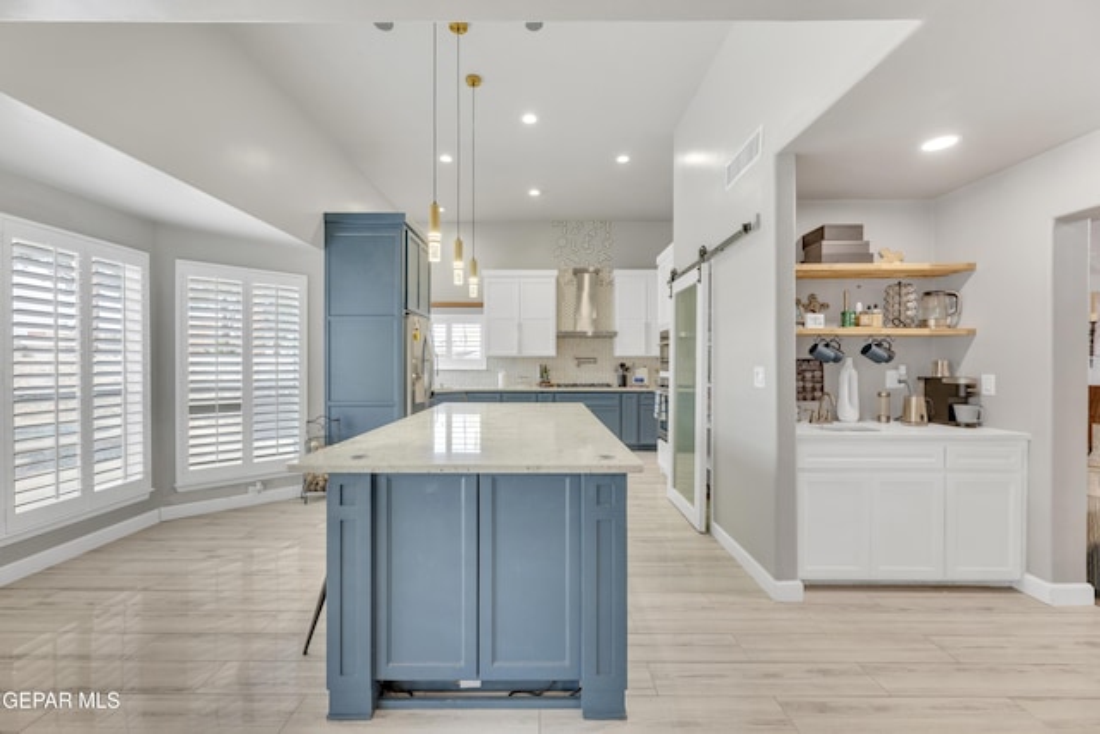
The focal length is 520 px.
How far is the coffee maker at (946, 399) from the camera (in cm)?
308.8
